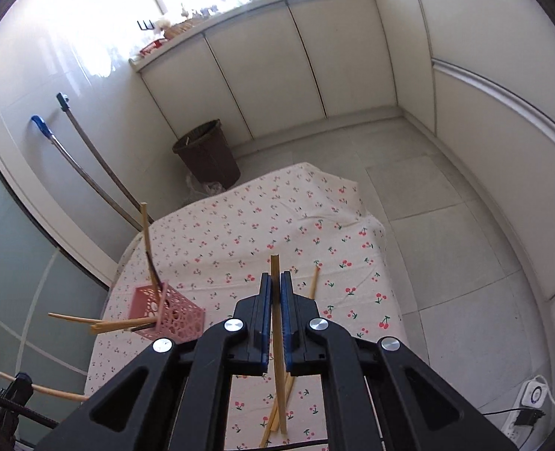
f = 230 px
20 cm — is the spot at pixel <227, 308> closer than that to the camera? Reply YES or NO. NO
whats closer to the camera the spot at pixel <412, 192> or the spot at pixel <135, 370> spot at pixel <135, 370>
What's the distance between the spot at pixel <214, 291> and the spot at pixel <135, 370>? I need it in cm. 33.2
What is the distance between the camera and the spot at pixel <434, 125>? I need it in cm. 68.3
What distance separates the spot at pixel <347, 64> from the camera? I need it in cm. 84.3
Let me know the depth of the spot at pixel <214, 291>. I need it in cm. 36.9
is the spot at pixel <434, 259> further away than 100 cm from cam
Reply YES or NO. NO
